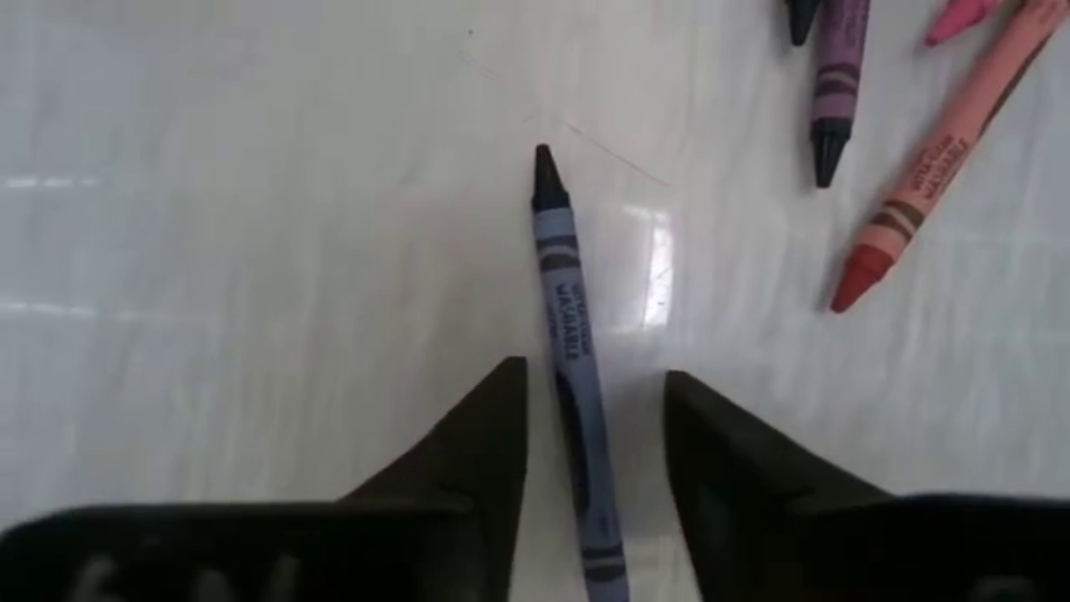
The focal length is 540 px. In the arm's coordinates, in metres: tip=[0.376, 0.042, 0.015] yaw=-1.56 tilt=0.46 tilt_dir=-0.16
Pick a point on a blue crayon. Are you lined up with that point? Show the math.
Blue crayon: pixel (552, 206)
Where the gripper would land: (592, 393)
Error right in the image: about -0.009 m
Error up in the image: about 0.035 m
Image right, in the arm's axes = (cos(yaw), sin(yaw)) = (cos(-1.56), sin(-1.56)) = (0.011, -1.000)
Image up, in the arm's axes = (-sin(yaw), cos(yaw)) = (1.000, 0.011)
Move = error right * image right + error up * image up = -0.009 * (0.011, -1.000) + 0.035 * (1.000, 0.011) = (0.035, 0.009) m
New position = tip + move = (0.376, 0.042) + (0.035, 0.009) = (0.411, 0.051) m
Distance to move = sqrt(0.035^2 + 0.009^2) = 0.036 m
Lined up (within 0.02 m)? 0.036 >= 0.02, so no
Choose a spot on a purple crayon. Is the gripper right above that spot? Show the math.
Purple crayon: pixel (845, 30)
Where the gripper would land: (592, 393)
Error right in the image: about 0.048 m
Error up in the image: about 0.070 m
Image right, in the arm's axes = (cos(yaw), sin(yaw)) = (cos(-1.56), sin(-1.56)) = (0.011, -1.000)
Image up, in the arm's axes = (-sin(yaw), cos(yaw)) = (1.000, 0.011)
Move = error right * image right + error up * image up = 0.048 * (0.011, -1.000) + 0.070 * (1.000, 0.011) = (0.071, -0.047) m
New position = tip + move = (0.376, 0.042) + (0.071, -0.047) = (0.447, -0.005) m
Distance to move = sqrt(0.071^2 + (-0.047)^2) = 0.085 m
Lined up (within 0.02 m)? 0.085 >= 0.02, so no
